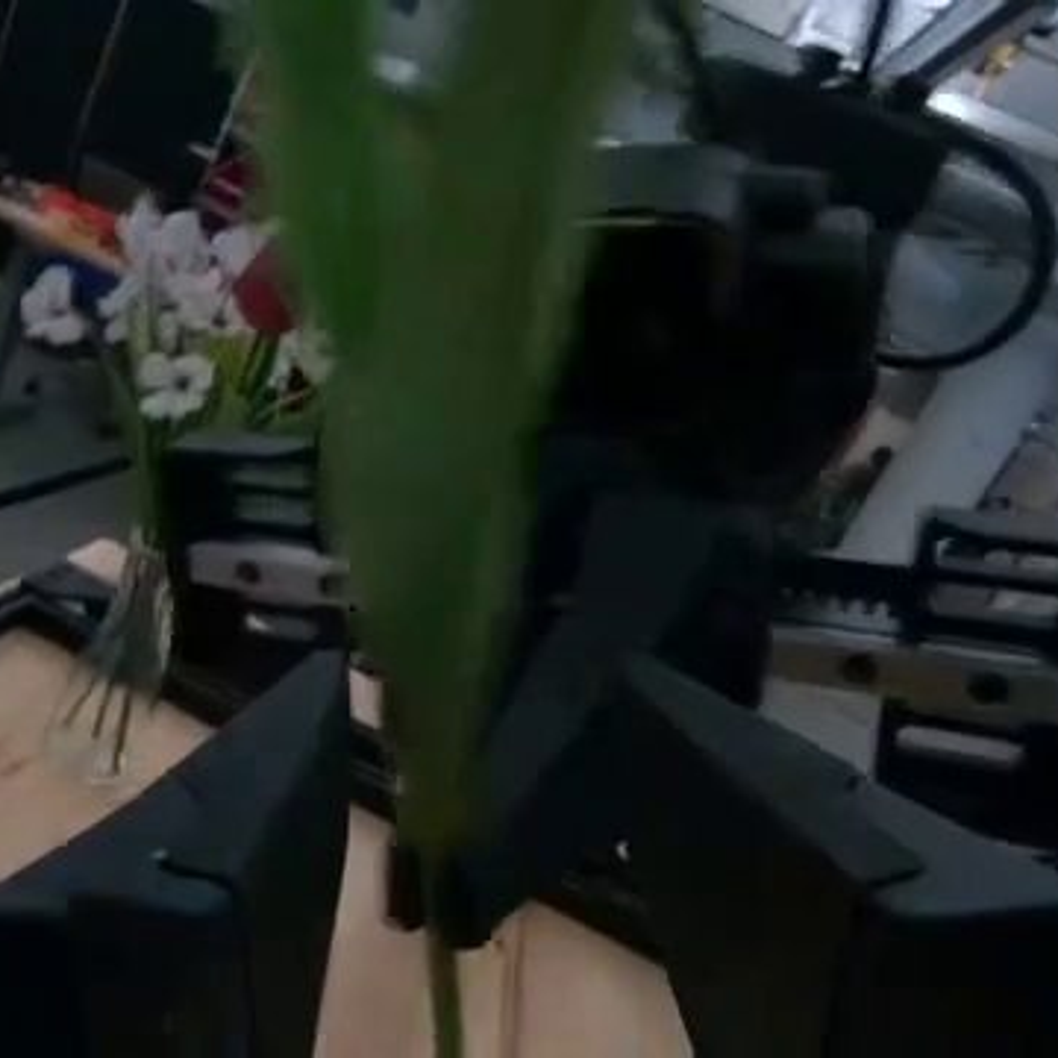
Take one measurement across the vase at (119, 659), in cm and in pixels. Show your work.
Actual span ≈ 4.7 cm
Endpoints: (85, 647), (163, 674)
Span in pixels = sqrt((163 - 85)^2 + (674 - 647)^2) = 83 px
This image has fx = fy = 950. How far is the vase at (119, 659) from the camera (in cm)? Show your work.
Distance from the camera = focal length * actual span / span in pixels = 950 * 4.7 / 83 = 53.8 cm
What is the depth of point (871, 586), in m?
0.171
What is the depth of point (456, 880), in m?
0.118
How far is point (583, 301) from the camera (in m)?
0.178
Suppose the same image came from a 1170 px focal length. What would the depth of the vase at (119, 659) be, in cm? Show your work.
Distance from the camera = focal length * actual span / span in pixels = 1170 * 4.7 / 83 = 66.3 cm
